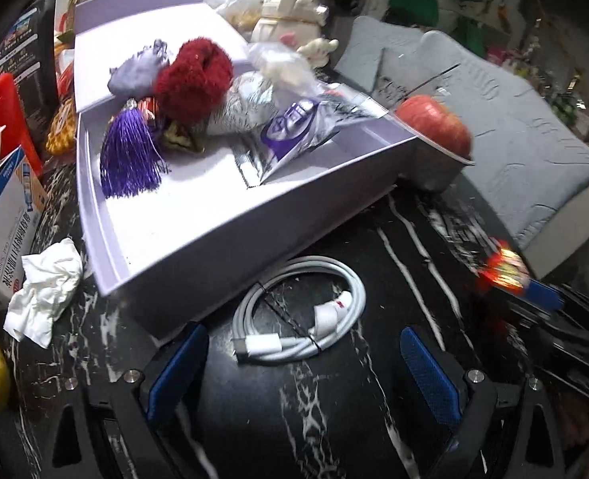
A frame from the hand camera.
1. distance from camera to the purple tassel @ (129, 159)?
1) 45 cm
2) 26 cm
3) 15 cm
3
2. Compute the depth difference, the fuzzy red scrunchie @ (194, 84) minus point (150, 289).
1) 6 cm
2) 24 cm
3) 15 cm
4) 10 cm
1
3. How far off is point (307, 221) from whoever took this picture?
1) 7 cm
2) 13 cm
2
4. I want to know how far the black marble table @ (382, 263) is from the camera.
1) 32 cm
2) 16 cm
3) 4 cm
4) 8 cm
2
5. Depth reading at point (291, 428)?
1) 5 cm
2) 9 cm
2
6. Who is nearer to the camera, point (398, 103) or point (250, 194)?
1) point (250, 194)
2) point (398, 103)
1
